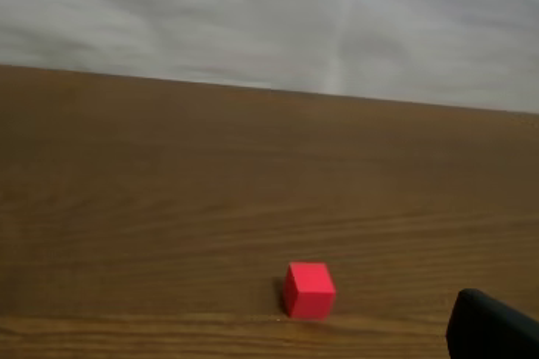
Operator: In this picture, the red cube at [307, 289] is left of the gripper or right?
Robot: right
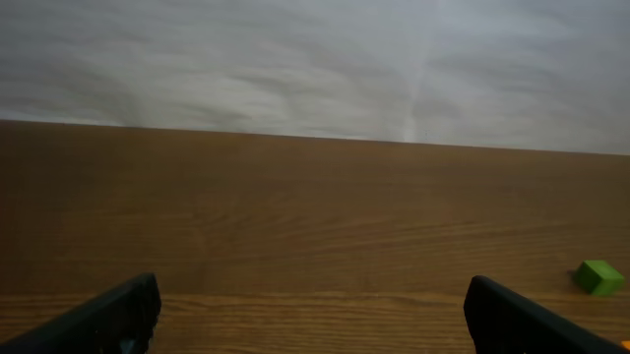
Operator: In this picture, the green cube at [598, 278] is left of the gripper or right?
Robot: right
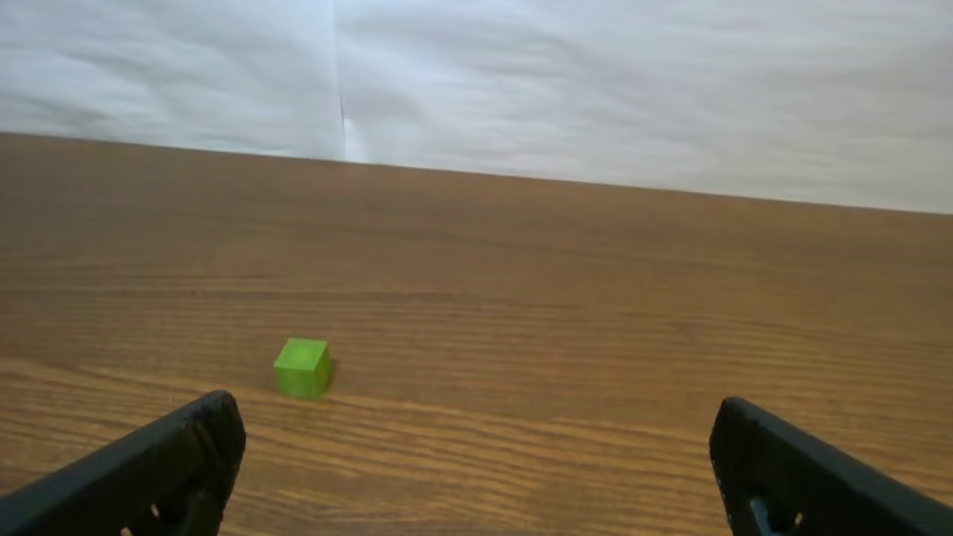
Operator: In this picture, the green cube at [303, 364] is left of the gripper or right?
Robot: left
